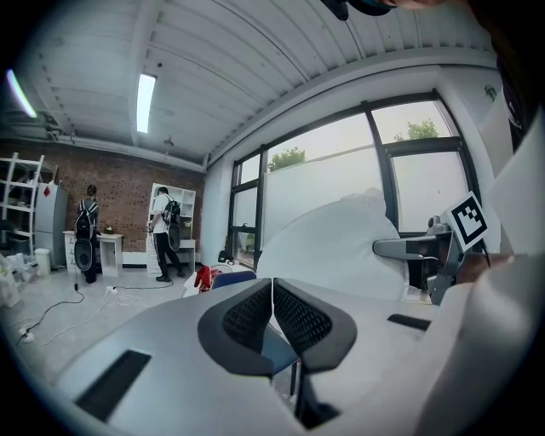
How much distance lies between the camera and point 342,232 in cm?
21.6

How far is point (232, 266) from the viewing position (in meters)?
2.290

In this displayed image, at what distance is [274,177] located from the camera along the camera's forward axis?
6.975 feet

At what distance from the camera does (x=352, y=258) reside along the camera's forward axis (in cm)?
19.9

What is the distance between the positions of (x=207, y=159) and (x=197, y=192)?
0.976m

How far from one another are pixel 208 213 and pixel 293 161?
7.816 feet

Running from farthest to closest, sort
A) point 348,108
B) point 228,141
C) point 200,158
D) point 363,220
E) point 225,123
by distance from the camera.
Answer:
point 200,158, point 228,141, point 225,123, point 348,108, point 363,220

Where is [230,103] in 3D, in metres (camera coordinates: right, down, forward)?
(-0.662, -1.775, 1.595)

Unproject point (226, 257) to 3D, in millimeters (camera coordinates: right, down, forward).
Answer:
(-940, 860, 2518)

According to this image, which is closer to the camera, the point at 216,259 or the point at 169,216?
the point at 169,216

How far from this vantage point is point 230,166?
2882 millimetres

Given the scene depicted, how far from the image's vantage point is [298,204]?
1775 mm

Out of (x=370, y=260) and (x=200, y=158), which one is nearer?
(x=370, y=260)

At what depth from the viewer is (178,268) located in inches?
95.41

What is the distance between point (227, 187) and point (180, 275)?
2224 millimetres

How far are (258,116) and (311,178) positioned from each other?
1376 mm

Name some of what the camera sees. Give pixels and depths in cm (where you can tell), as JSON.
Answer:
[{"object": "cushion", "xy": [336, 251]}, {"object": "blue chair", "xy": [235, 278], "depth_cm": 78.7}]

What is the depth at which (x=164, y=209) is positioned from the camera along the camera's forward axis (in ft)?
6.813
